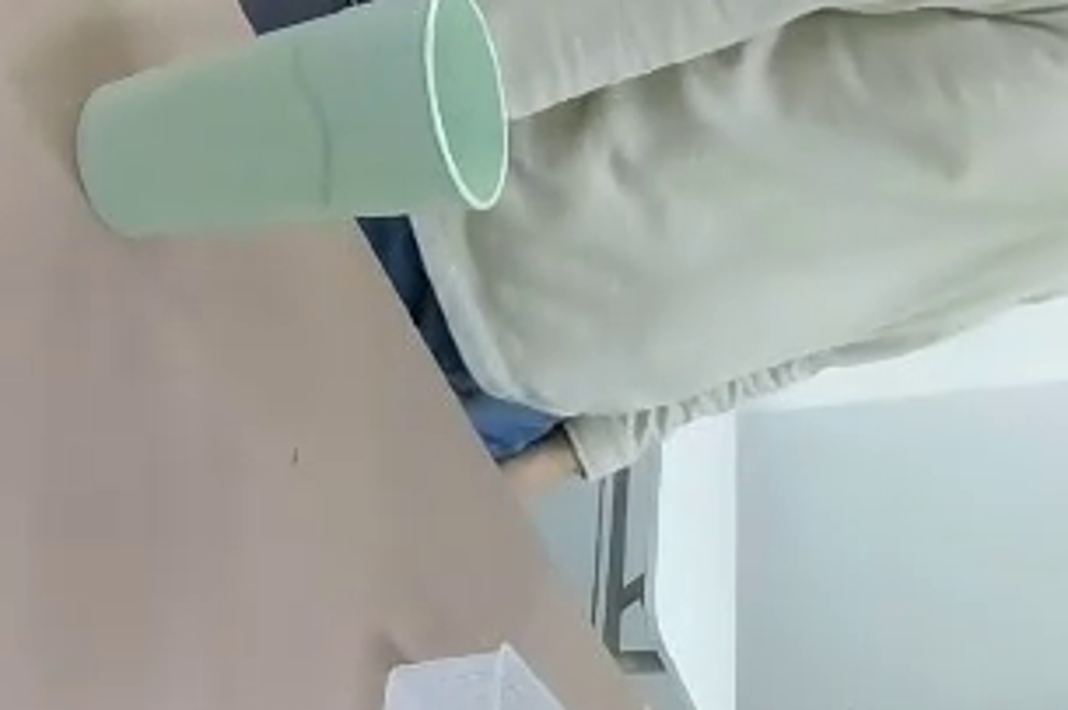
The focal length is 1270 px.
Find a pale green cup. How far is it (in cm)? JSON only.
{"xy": [288, 120], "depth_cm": 44.2}
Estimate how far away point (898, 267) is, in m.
0.886
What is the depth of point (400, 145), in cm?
43.4
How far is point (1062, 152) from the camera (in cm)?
80.3
